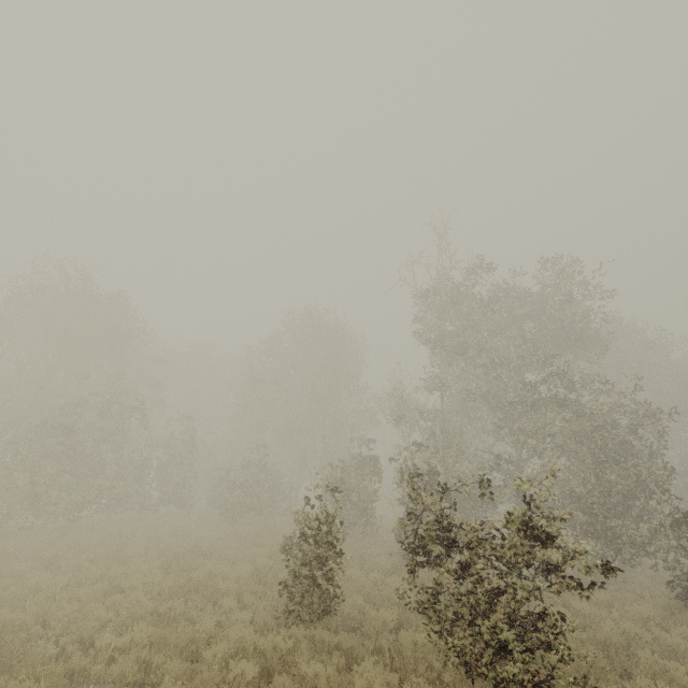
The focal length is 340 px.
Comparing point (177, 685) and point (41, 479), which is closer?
point (177, 685)

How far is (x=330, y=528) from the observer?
7.98 m

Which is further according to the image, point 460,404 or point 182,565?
point 460,404

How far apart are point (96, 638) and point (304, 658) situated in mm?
4500

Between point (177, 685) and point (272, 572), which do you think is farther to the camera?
point (272, 572)

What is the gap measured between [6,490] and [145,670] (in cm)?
1361

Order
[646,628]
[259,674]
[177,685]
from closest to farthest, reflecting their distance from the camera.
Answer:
[177,685] < [259,674] < [646,628]

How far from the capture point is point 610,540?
37.0ft

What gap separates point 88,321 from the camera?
841 inches

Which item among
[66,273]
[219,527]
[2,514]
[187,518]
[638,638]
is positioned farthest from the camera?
[66,273]

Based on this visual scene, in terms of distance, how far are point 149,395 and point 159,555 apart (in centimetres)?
1597

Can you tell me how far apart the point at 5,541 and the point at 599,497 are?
74.2 feet

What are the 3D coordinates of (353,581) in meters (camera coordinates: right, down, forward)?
(0.29, 7.49, 10.87)

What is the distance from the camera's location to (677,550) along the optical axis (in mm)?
9648

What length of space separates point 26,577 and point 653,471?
20.0m

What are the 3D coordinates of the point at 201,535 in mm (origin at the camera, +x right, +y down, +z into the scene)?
(-6651, 8960, 16062)

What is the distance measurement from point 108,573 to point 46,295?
19.9 meters

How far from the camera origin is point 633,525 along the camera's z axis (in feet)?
37.9

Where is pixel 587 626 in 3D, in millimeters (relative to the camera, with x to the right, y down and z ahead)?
(6354, 7364, 8977)

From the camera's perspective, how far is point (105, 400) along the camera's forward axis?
17.5 m

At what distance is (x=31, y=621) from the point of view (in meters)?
7.44

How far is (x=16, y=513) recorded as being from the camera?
13422 mm

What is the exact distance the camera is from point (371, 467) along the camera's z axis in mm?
17594
